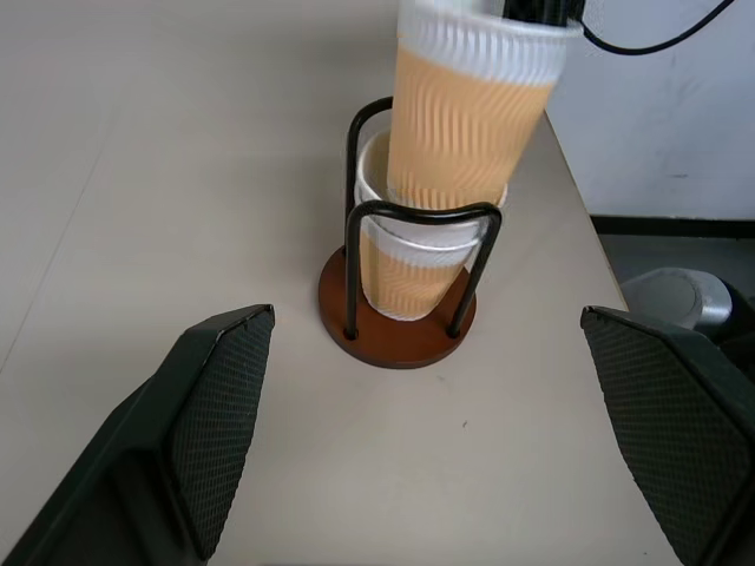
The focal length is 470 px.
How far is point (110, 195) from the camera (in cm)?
33.7
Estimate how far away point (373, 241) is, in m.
0.226
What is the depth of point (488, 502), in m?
0.246
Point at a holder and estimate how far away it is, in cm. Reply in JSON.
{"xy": [383, 342], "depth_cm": 28.1}
